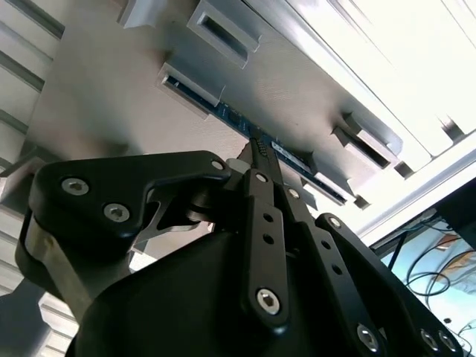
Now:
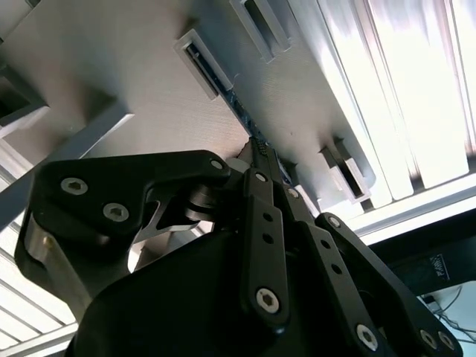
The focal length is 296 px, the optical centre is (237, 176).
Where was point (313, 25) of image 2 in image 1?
[281, 16]
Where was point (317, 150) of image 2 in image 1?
[330, 132]
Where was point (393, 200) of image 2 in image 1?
[433, 157]
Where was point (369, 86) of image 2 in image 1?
[360, 52]
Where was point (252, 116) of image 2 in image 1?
[253, 120]
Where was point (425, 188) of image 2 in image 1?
[465, 134]
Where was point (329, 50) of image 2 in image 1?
[305, 31]
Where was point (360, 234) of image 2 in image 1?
[408, 202]
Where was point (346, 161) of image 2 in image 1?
[358, 135]
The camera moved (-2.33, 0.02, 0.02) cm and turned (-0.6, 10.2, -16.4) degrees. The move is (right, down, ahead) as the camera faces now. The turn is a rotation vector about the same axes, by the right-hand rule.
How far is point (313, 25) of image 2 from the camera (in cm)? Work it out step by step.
Same point in image 1: (281, 16)
Lens distortion: small
With the camera's turn undone = (281, 16) rotated by (0.6, -10.2, 16.4) degrees = (272, 27)
Shift in x = 272 - 313 = -41 px
Pixels from centre = 272 - 237 = 35 px
Depth = (focal length * move right - pixels from centre * move ahead) / shift = (296 * (-2.33) - 35 * 0.02) / (-41) = (-689.68 - 0.7) / (-41) = -690.38 / (-41) = 16.8 cm
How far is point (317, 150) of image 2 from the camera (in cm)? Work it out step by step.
Same point in image 1: (330, 132)
Lens distortion: small
With the camera's turn undone = (330, 132) rotated by (0.6, -10.2, 16.4) degrees = (284, 150)
Shift in x = 284 - 317 = -33 px
Pixels from centre = 284 - 237 = 47 px
Depth = (focal length * move right - pixels from centre * move ahead) / shift = (296 * (-2.33) - 47 * 0.02) / (-33) = (-689.68 - 0.94) / (-33) = -690.62 / (-33) = 20.9 cm
